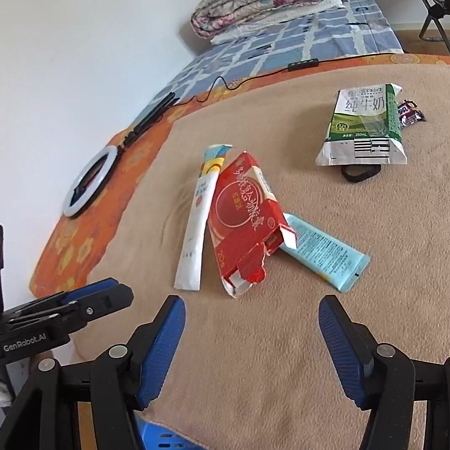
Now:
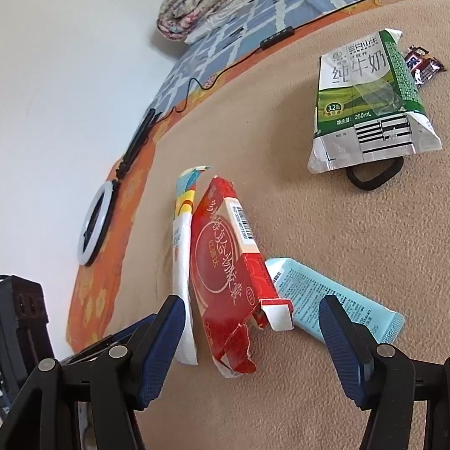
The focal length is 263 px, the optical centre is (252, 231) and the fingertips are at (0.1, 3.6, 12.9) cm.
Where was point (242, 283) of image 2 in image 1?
[264, 216]
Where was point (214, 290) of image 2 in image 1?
[233, 225]
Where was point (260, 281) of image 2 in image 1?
[279, 216]
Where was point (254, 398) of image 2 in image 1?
[249, 315]
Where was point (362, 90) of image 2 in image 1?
[364, 119]
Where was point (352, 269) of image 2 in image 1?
[336, 227]
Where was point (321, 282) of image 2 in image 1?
[314, 231]
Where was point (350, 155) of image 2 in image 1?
[347, 157]
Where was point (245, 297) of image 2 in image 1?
[266, 225]
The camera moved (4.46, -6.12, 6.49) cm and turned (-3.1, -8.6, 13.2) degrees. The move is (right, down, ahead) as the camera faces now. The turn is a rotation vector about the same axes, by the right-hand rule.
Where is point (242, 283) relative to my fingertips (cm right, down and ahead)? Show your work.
Same point in image 1: (264, 216)
Lens distortion: small
With the camera's turn undone = (264, 216) rotated by (3.1, 8.6, -13.2) degrees = (298, 194)
Shift in y = 194 - 283 = -89 px
Pixels from centre = 194 - 231 = -37 px
Depth = (focal length * move down - pixels from centre * move ahead) / shift = (263 * (-6.12) - (-37) * 6.49) / (-89) = (-1609.56 - (-240.13)) / (-89) = -1369.43 / (-89) = 15.4 cm
Right of the camera = (x - centre x) * depth / focal length = (242 - 252) * 15.4 / 263 = -0.6 cm
Down from the camera = (y - centre y) * depth / focal length = (283 - 231) * 15.4 / 263 = 3.0 cm
From the fingertips = (right, down, depth) - fingertips = (-0.6, 3.0, 15.4) - (0.1, 3.6, 12.9) = (-0.7, -0.6, 2.5) cm
Between the fingers? no
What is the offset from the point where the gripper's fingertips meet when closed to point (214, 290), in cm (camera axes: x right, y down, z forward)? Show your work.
Same point in image 1: (233, 225)
Lens distortion: small
With the camera's turn undone = (233, 225) rotated by (3.1, 8.6, -13.2) degrees = (270, 211)
Shift in y = 211 - 290 = -79 px
Pixels from centre = 211 - 231 = -20 px
Depth = (focal length * move down - pixels from centre * move ahead) / shift = (263 * (-6.12) - (-20) * 6.49) / (-79) = (-1609.56 - (-129.8)) / (-79) = -1479.76 / (-79) = 18.7 cm
Right of the camera = (x - centre x) * depth / focal length = (214 - 252) * 18.7 / 263 = -2.7 cm
Down from the camera = (y - centre y) * depth / focal length = (290 - 231) * 18.7 / 263 = 4.2 cm
From the fingertips = (right, down, depth) - fingertips = (-2.7, 4.2, 18.7) - (0.1, 3.6, 12.9) = (-2.8, 0.6, 5.8) cm
Between the fingers? no
